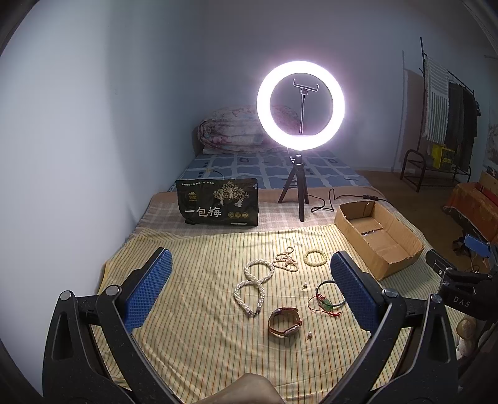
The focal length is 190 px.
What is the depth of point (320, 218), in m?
0.590
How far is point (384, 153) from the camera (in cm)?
182.1
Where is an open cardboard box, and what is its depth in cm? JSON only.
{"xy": [378, 239], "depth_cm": 46.4}
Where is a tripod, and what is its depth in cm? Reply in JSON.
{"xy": [299, 173], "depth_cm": 57.7}
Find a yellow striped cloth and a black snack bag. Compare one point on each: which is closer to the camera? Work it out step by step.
Yellow striped cloth: pixel (193, 311), depth ≈ 31.6 cm
Black snack bag: pixel (218, 202), depth ≈ 54.5 cm
Depths: 31.6 < 54.5
Closer: yellow striped cloth
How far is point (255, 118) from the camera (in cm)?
120.0
